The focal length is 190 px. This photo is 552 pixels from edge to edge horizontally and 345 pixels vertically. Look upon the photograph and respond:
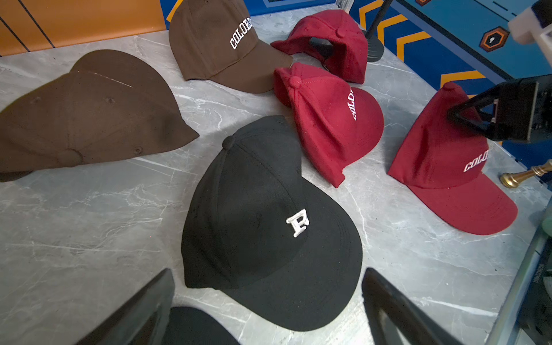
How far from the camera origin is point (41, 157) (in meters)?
0.174

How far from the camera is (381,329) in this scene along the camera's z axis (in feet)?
0.265

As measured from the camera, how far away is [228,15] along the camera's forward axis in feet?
1.138

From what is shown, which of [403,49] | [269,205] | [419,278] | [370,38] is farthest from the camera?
[403,49]

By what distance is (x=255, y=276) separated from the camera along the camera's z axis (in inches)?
8.08

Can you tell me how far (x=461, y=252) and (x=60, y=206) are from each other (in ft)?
1.842

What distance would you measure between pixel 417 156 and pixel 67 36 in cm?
65.3

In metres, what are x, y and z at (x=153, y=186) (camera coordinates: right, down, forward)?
(-0.157, 0.022, 0.260)

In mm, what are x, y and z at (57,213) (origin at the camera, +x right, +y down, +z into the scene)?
(-249, 48, 226)

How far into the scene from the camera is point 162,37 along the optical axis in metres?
0.397

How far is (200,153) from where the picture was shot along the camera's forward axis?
0.295 meters

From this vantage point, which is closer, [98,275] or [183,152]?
[98,275]

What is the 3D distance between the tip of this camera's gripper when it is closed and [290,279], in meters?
0.155

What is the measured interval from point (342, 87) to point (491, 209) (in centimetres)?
33.7

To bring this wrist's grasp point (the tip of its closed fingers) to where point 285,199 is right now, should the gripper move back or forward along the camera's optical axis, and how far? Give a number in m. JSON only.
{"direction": "forward", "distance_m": 0.100}

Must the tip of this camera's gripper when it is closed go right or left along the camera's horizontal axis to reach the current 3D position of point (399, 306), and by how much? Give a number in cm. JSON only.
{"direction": "right", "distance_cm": 4.7}

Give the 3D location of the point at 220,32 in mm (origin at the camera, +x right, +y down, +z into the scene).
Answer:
(-89, -232, 351)

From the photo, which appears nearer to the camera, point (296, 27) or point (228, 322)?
point (228, 322)

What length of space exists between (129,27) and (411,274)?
2.122 ft

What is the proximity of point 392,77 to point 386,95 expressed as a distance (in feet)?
0.252

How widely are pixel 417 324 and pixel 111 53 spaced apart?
0.439 m

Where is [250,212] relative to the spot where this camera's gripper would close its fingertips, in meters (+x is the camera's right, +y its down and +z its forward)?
(-0.018, -0.014, 0.080)

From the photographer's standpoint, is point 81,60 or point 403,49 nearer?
point 81,60

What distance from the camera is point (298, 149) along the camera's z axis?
0.743 ft

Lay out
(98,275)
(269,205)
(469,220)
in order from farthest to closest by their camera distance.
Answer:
(469,220) > (98,275) > (269,205)

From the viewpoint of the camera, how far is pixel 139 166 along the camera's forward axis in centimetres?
26.8

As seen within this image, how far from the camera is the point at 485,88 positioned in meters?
0.491
